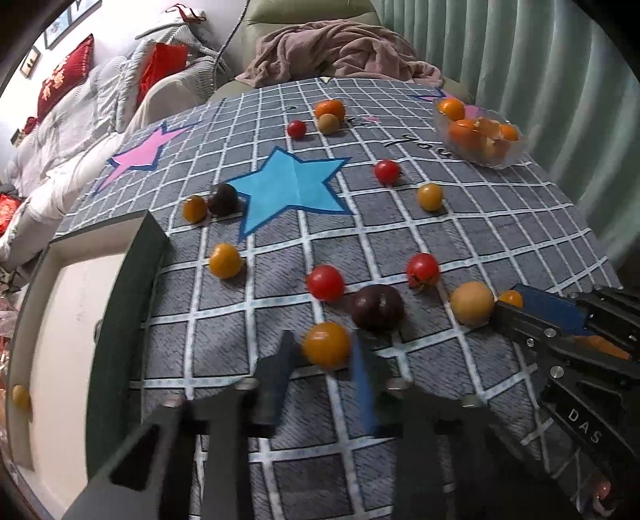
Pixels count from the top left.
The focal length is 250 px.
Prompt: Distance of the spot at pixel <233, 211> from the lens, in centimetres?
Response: Close to 18.9 centimetres.

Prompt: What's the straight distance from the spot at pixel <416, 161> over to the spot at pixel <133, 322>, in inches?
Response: Approximately 11.0 inches.

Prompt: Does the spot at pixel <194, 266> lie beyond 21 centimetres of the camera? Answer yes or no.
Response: No.

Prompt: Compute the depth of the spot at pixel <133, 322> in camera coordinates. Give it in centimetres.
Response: Roughly 12.4 centimetres from the viewpoint.

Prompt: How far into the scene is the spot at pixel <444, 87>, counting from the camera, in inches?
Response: I'd estimate 24.0 inches.

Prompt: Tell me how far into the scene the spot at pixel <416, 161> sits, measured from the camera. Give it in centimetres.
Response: About 21.9 centimetres.

